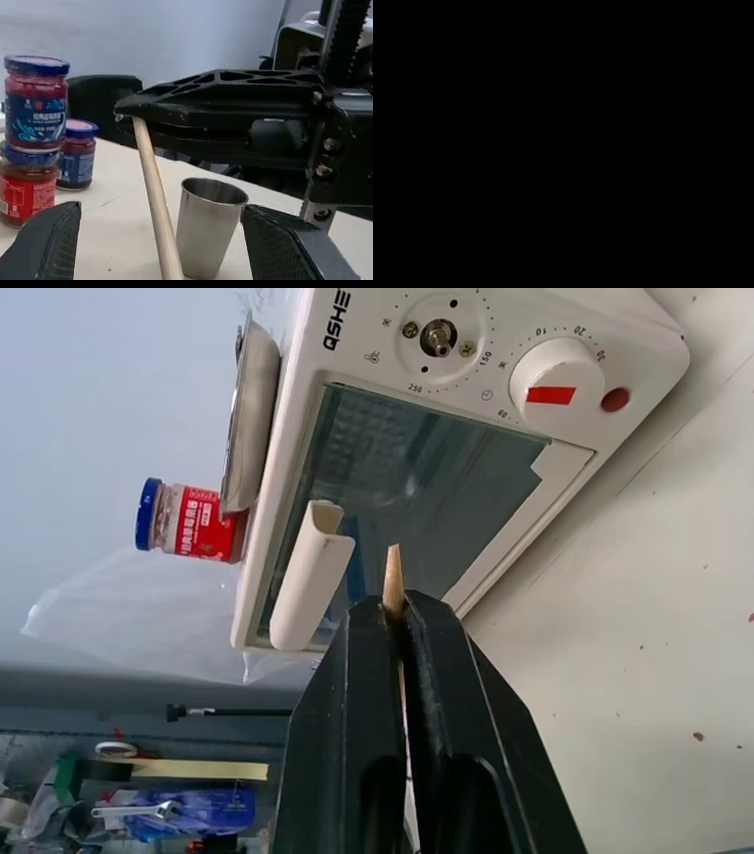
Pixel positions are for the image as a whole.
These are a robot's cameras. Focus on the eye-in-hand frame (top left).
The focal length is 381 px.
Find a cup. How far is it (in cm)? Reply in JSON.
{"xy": [208, 226], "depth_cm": 33.9}
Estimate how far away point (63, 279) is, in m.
0.08
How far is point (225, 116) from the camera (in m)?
0.13
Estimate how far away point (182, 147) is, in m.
0.14
